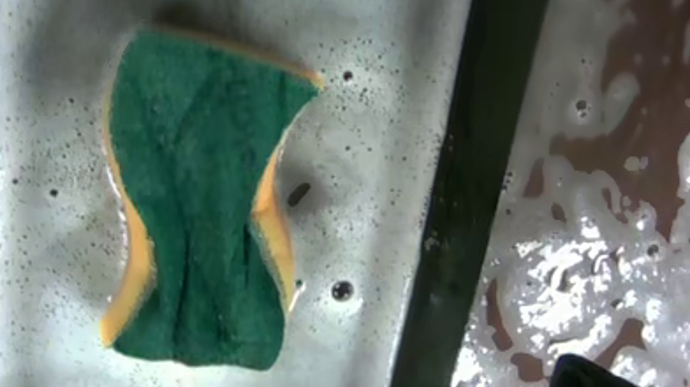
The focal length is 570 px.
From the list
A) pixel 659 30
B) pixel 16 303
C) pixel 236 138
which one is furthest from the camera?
pixel 659 30

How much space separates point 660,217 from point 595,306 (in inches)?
2.01

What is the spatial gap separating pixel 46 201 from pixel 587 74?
0.736 ft

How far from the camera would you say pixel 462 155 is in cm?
24.4

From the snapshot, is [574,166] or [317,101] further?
[574,166]

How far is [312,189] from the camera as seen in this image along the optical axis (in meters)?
0.23

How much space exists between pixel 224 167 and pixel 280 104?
2.8cm

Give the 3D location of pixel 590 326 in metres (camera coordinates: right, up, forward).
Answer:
(0.116, -0.064, 0.292)

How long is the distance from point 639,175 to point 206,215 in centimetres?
19.8

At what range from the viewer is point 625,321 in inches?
11.67

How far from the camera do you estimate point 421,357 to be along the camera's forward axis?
0.27 meters

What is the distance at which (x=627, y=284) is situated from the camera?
0.29 m

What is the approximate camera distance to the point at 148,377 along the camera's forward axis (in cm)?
23.2

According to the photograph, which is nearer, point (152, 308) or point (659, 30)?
point (152, 308)

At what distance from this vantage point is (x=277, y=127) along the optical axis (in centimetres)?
19.0

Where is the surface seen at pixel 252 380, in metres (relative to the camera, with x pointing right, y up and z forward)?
(-0.041, -0.082, 0.246)

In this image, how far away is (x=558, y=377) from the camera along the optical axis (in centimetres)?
9.8

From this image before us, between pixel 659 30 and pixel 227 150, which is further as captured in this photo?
pixel 659 30

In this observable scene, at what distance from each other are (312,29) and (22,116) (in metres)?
0.11

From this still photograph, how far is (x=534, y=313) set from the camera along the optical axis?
11.04 inches

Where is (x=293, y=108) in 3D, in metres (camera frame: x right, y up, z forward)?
(-0.018, 0.028, 0.189)

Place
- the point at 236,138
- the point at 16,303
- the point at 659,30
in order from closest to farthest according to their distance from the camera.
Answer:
the point at 236,138 → the point at 16,303 → the point at 659,30

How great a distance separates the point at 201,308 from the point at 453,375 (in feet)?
0.45
